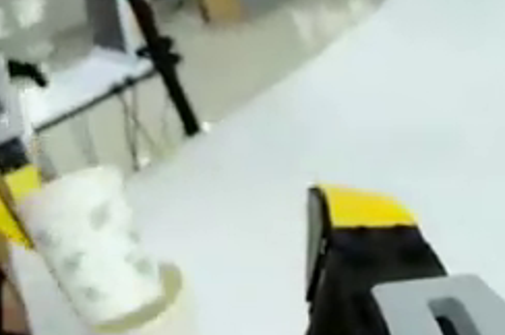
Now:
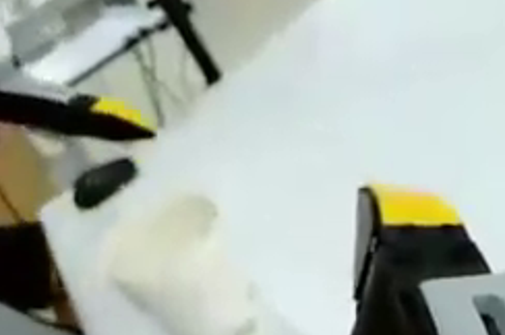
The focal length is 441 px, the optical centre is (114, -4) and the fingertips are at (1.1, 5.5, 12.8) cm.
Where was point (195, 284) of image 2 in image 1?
[148, 334]
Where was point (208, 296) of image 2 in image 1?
out of view
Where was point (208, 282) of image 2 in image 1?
[160, 333]
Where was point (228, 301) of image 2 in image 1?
out of view
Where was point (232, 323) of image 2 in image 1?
out of view
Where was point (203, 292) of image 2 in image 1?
out of view
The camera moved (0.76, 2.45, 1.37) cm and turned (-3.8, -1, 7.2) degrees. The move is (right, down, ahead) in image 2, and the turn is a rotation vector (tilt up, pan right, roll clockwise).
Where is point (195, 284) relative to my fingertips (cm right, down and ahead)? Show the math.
Match in image 1: (148, 334)
Lens distortion: too large to triangulate
Depth by eye ≈ 18.1 cm
Right of the camera ≈ 4.0 cm
Down from the camera ≈ 14.2 cm
Offset = (right, down, depth) - fingertips = (4.0, 14.2, 18.1) - (1.1, 5.5, 12.8) = (2.9, 8.7, 5.3) cm
Is that point where the fingertips would close? no
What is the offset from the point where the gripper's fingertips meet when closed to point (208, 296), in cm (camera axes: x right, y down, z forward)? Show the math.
Match in image 1: out of view, so can't triangulate
Depth by eye ≈ 18.1 cm
Right of the camera ≈ 4.7 cm
Down from the camera ≈ 15.2 cm
Offset = (right, down, depth) - fingertips = (4.7, 15.2, 18.1) - (1.1, 5.5, 12.8) = (3.6, 9.7, 5.3) cm
Is that point where the fingertips would close? no
